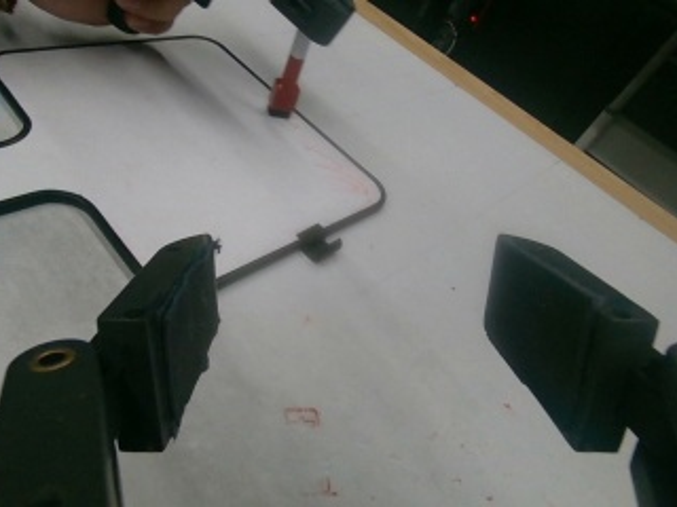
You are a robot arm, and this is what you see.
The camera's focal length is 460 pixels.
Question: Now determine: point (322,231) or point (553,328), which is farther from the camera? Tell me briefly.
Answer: Point (322,231) sits farther back.

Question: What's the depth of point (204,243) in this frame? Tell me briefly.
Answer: Looks like 94 mm.

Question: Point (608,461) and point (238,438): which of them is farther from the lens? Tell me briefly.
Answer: That would be point (608,461).

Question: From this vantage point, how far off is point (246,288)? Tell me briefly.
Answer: Maybe 211 mm.

